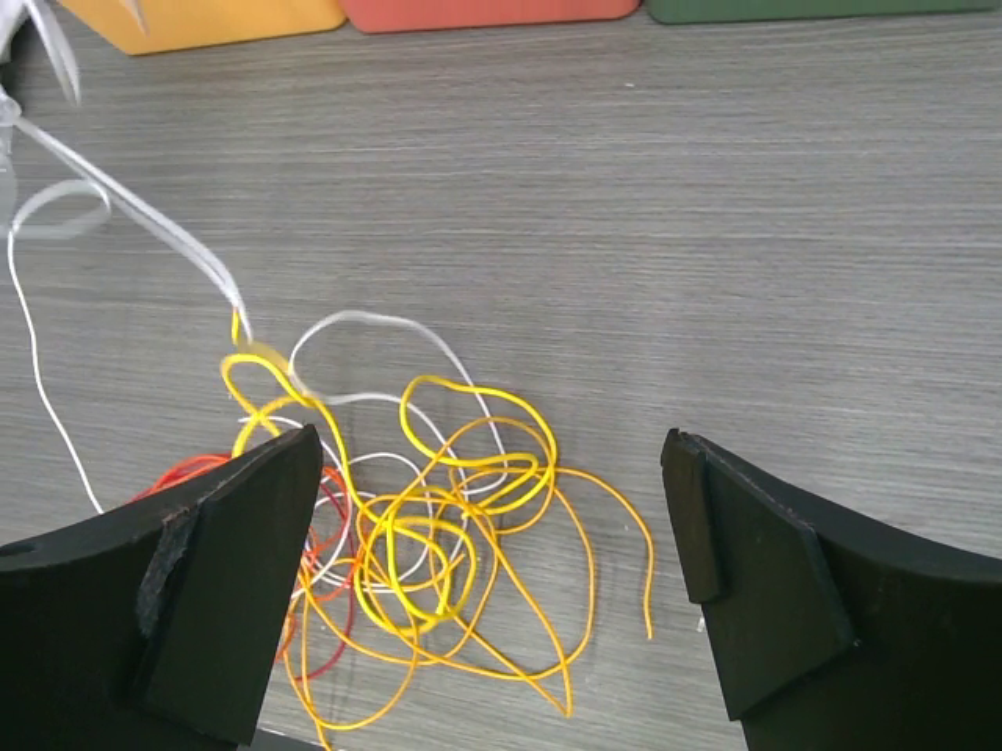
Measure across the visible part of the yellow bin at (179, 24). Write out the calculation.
Real span: about 16.2 cm
Opposite edges: (91, 27), (335, 27)
Span in the image = 335 - 91 = 244 px
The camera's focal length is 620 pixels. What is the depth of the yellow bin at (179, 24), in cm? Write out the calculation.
Distance = focal length * real span / span in the image = 620 * 16.2 / 244 = 41.2 cm
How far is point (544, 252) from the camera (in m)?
0.33
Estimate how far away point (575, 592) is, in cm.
29.6
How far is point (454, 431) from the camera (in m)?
0.32
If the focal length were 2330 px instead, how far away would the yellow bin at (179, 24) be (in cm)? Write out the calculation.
Distance = focal length * real span / span in the image = 2330 * 16.2 / 244 = 154.7 cm
